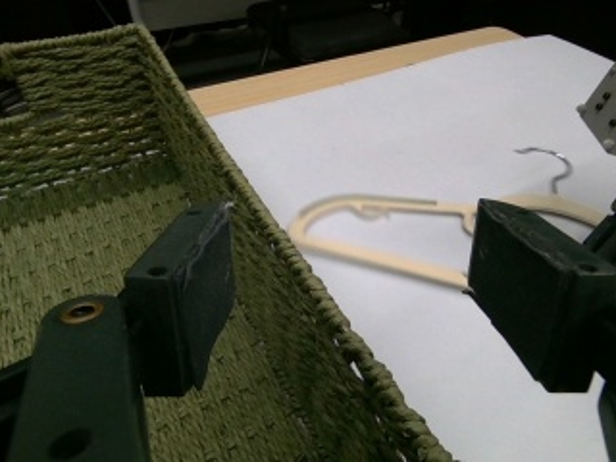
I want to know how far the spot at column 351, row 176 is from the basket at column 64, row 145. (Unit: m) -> 0.238m
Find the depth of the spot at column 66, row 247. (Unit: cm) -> 31.5cm
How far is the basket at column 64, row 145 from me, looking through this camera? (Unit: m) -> 0.340m
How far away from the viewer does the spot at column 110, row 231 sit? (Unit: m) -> 0.325m
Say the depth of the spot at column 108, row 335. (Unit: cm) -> 6.6cm
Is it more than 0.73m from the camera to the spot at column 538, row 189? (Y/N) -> N
